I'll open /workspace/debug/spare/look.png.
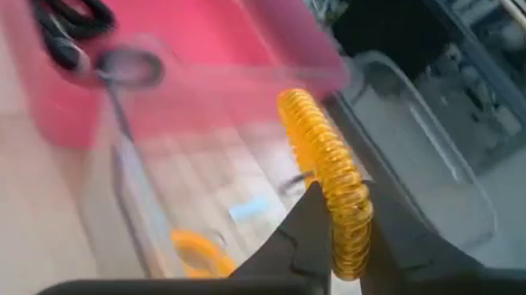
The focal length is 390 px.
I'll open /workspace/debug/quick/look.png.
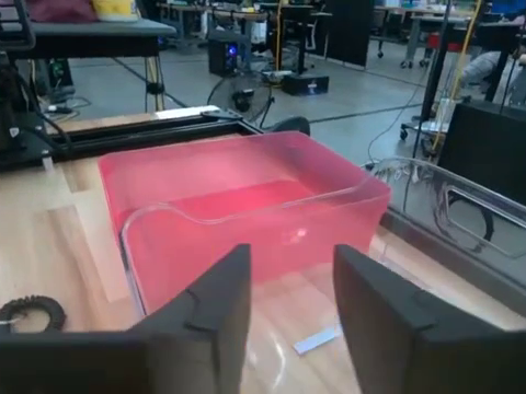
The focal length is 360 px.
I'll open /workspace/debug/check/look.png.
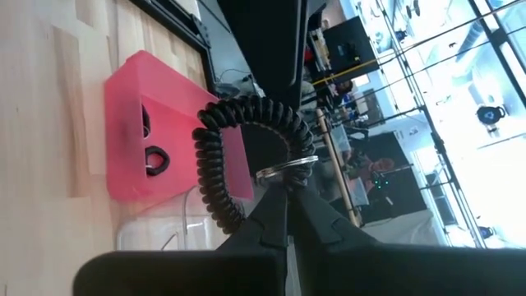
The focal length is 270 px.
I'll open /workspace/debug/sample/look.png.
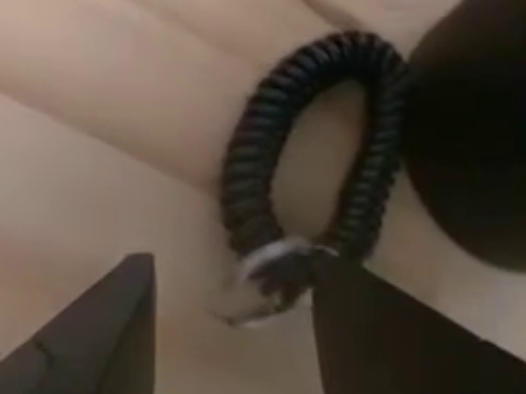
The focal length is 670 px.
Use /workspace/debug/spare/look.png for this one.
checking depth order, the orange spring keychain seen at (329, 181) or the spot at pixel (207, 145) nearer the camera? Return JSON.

{"estimate": "orange spring keychain seen at (329, 181)"}

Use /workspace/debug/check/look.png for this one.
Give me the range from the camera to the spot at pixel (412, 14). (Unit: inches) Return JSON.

{"estimate_in": 148.0}

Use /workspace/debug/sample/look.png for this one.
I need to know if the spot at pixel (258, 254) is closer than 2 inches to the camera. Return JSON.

{"estimate": false}

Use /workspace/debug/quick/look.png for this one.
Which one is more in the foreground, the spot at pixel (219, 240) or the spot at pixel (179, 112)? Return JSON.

{"estimate": "spot at pixel (219, 240)"}

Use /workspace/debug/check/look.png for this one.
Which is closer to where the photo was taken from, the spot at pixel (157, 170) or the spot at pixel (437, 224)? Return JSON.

{"estimate": "spot at pixel (157, 170)"}

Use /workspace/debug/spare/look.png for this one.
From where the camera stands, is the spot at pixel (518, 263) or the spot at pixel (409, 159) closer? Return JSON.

{"estimate": "spot at pixel (409, 159)"}

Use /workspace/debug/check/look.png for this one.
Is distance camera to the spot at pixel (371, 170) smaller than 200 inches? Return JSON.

{"estimate": true}

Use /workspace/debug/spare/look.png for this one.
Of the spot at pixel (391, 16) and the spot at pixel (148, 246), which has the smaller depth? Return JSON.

{"estimate": "spot at pixel (148, 246)"}

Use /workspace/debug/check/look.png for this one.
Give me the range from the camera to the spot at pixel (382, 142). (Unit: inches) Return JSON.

{"estimate_in": 144.2}

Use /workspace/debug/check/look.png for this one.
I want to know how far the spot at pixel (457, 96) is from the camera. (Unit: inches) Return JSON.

{"estimate_in": 140.1}

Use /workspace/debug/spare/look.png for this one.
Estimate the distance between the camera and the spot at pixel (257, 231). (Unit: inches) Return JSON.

{"estimate_in": 11.4}

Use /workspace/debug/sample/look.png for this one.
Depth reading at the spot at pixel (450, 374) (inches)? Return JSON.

{"estimate_in": 2.8}

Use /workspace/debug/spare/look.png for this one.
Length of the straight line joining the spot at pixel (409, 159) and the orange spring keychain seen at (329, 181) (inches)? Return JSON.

{"estimate_in": 11.4}

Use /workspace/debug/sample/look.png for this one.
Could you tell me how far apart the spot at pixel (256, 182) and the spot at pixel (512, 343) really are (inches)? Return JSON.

{"estimate_in": 3.1}

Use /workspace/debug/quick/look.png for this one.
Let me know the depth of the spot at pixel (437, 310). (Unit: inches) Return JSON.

{"estimate_in": 2.6}

